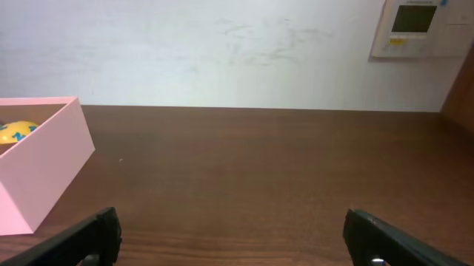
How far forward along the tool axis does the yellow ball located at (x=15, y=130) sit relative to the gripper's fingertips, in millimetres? Around 256 mm to go.
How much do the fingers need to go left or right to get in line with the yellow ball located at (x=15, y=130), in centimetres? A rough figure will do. I'd say 34 cm left.
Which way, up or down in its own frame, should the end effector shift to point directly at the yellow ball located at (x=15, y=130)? Go down.
